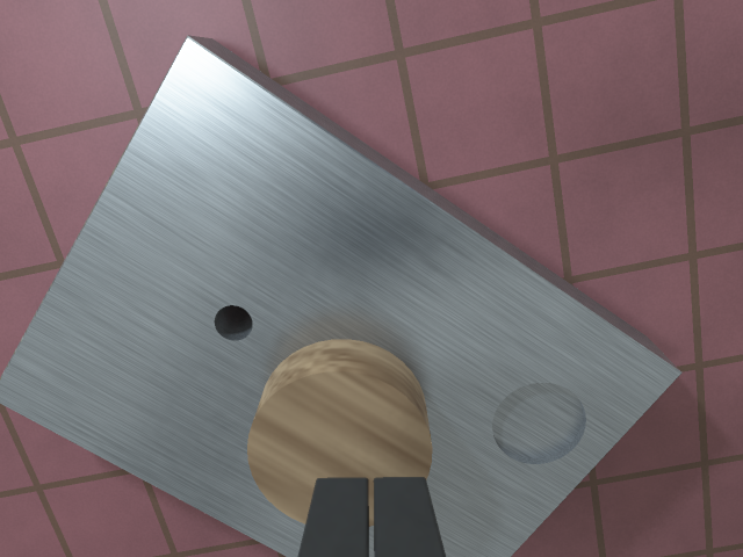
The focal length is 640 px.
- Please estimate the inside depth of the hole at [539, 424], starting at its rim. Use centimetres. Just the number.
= 0.3
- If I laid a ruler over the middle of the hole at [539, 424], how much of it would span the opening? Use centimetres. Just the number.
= 2.9
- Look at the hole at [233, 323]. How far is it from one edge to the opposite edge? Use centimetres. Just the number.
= 1.1
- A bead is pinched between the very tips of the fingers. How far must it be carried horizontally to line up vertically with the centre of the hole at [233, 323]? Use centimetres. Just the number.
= 4.2
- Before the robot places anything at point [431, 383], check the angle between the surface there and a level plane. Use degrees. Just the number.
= 0
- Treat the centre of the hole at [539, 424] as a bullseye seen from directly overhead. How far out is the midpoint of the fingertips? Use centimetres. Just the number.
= 5.9
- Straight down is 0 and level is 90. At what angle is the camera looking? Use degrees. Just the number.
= 19
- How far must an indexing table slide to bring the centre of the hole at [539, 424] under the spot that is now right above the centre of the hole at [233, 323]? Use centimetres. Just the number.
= 10.0
